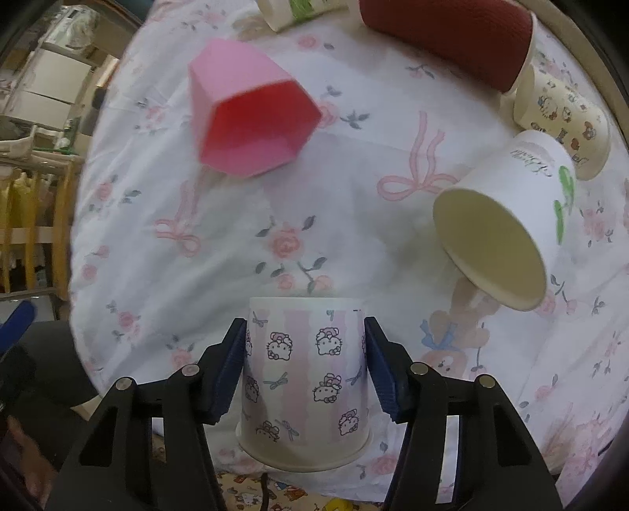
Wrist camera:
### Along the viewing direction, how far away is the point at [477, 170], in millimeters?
Approximately 79 millimeters.

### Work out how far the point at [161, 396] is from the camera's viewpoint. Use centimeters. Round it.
Approximately 6 centimeters.

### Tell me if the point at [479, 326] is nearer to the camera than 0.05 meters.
No.

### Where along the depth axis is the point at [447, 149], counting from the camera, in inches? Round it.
Approximately 5 inches.

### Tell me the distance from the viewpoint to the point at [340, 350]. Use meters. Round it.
Approximately 0.08 meters.

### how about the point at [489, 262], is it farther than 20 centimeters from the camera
No.

